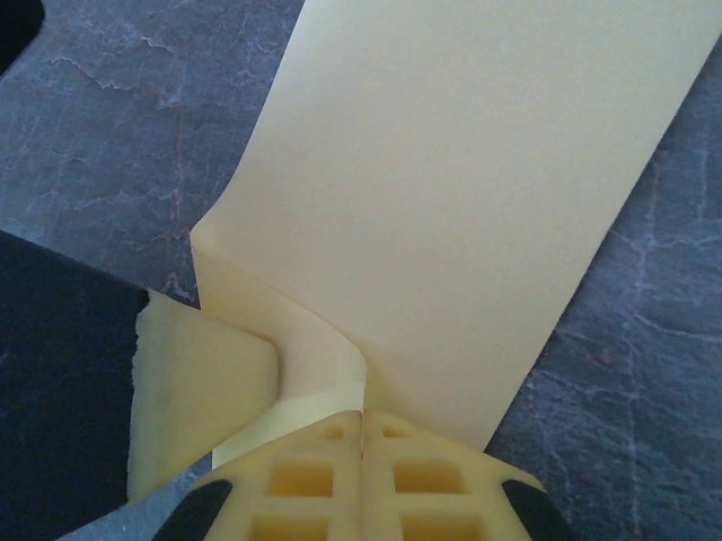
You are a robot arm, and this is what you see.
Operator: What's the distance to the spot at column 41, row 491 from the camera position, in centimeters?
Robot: 6.7 centimeters.
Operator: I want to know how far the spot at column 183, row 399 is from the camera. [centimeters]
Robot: 8.2 centimeters.
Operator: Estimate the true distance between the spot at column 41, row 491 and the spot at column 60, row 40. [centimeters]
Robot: 21.2 centimeters.
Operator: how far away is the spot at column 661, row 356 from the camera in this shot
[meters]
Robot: 0.076 meters.
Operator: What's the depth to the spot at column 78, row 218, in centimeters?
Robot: 16.4 centimeters.
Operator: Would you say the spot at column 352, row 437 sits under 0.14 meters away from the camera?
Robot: Yes.
